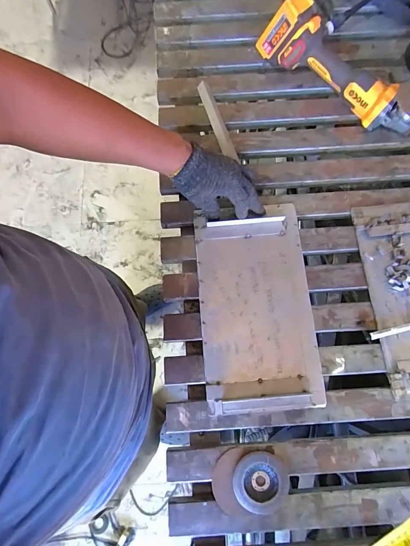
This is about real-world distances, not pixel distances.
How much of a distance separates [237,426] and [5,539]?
1.109 feet

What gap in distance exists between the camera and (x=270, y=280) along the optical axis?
55.8cm

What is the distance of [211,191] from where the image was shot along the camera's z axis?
512mm

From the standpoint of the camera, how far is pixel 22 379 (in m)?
0.239

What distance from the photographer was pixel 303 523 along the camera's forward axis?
0.449 metres

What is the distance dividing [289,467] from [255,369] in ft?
0.529

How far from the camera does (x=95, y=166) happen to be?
157.1 centimetres

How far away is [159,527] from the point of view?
117.3 centimetres

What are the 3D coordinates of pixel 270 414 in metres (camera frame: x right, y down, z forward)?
(0.112, 0.241, 0.497)

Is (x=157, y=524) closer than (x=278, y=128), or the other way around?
(x=278, y=128)

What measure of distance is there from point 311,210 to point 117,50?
191.1 centimetres

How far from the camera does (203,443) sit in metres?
0.510

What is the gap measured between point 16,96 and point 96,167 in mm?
1307

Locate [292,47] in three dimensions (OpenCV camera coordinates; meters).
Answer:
(0.172, -0.440, 0.617)

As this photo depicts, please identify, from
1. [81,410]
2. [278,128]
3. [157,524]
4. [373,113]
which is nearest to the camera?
[81,410]

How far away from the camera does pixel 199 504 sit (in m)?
0.466

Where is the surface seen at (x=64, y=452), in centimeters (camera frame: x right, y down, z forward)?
(-12.0, 15.5, 25.3)

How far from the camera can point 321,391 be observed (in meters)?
0.500

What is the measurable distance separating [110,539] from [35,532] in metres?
1.225

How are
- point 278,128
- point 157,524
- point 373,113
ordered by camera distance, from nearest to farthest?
point 373,113 < point 278,128 < point 157,524

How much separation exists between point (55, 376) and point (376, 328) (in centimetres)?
51.4

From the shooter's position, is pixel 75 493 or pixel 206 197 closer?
pixel 75 493

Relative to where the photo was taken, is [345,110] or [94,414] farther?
[345,110]
